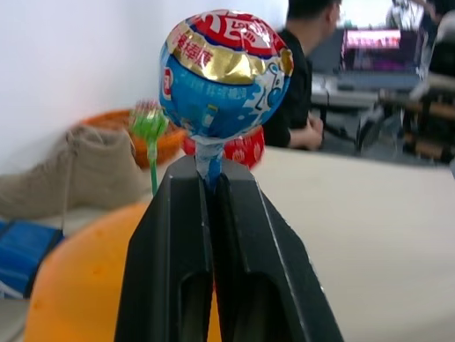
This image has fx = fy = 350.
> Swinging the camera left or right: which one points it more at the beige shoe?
left
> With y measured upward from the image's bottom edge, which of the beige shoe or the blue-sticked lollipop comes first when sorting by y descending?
the blue-sticked lollipop
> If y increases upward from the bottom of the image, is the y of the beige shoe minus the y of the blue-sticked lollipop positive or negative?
negative
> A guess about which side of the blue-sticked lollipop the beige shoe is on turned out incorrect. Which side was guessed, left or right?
right
